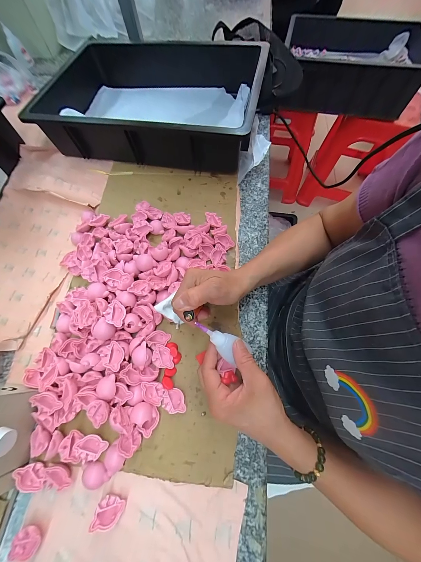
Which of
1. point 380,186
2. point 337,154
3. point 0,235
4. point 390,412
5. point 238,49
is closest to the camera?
point 390,412

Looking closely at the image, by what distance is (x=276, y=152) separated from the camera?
5.121ft

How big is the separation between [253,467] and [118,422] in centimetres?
17.7

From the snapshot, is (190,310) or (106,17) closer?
(190,310)

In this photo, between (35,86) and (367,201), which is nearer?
(367,201)

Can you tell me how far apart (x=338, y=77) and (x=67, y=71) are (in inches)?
37.02

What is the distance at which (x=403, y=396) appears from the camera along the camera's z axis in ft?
0.56

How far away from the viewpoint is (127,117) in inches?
20.96

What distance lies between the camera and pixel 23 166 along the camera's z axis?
0.47 m

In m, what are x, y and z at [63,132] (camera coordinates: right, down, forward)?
(-0.289, -0.291, 0.413)

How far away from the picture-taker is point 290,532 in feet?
3.23

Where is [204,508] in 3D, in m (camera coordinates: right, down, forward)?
(-0.007, 0.268, 0.248)

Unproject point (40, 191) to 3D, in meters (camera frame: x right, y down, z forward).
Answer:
(-0.348, -0.183, 0.430)

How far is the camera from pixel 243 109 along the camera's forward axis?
0.51 metres

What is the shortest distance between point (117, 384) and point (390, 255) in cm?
33.7

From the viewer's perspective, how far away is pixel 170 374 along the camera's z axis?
11.56 inches

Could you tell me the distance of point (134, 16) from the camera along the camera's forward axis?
513mm

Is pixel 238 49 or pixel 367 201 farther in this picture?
pixel 238 49

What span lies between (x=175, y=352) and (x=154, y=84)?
0.68 m

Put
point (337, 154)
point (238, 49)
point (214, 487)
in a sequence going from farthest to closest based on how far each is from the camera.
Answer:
1. point (337, 154)
2. point (238, 49)
3. point (214, 487)

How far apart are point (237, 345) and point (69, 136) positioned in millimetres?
511

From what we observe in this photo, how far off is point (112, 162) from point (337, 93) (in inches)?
38.53

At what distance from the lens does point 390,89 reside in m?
0.84
